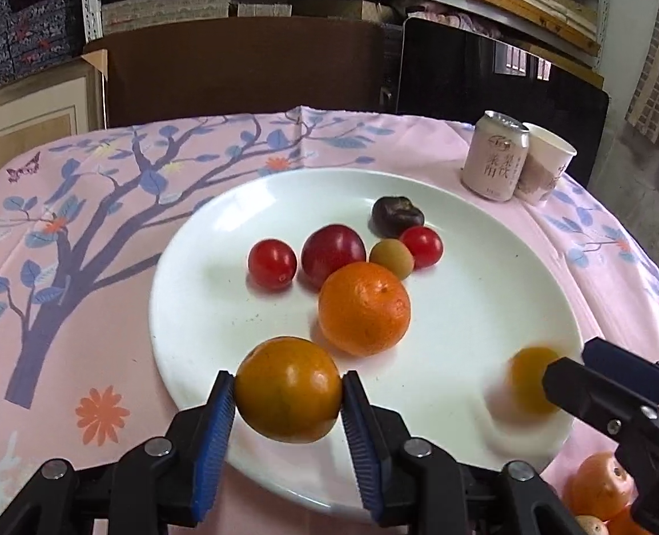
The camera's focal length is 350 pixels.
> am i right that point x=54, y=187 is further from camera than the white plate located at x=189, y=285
Yep.
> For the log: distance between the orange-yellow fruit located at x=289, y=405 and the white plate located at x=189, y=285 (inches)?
Approximately 4.3 inches.
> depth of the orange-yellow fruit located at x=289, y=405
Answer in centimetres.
Roughly 9.8 centimetres.
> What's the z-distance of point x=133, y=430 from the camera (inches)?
About 5.3 inches from the camera.
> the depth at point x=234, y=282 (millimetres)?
About 205 millimetres from the camera.
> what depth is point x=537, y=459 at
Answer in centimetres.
Roughly 11.8 centimetres from the viewpoint.
